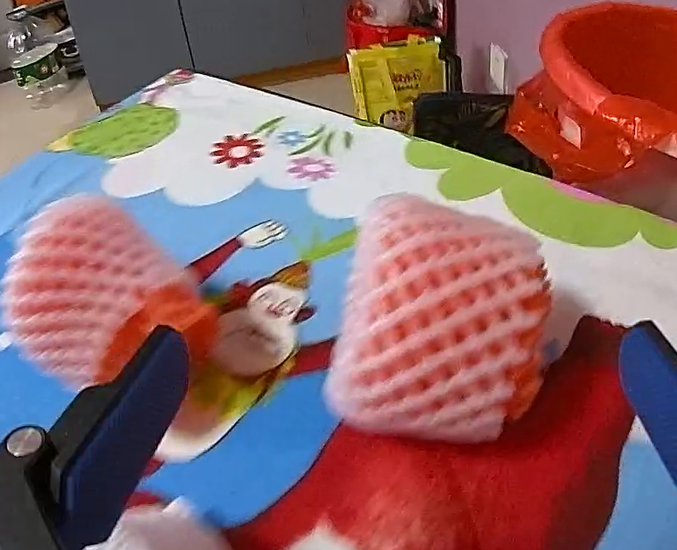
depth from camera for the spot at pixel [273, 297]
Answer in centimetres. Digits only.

25.8

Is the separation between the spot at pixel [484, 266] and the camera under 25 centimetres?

yes

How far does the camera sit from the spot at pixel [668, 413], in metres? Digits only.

0.084

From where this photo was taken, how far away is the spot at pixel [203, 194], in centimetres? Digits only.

32.6

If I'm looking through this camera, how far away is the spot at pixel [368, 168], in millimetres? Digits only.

320

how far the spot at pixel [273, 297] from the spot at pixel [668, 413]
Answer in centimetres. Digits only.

19.9

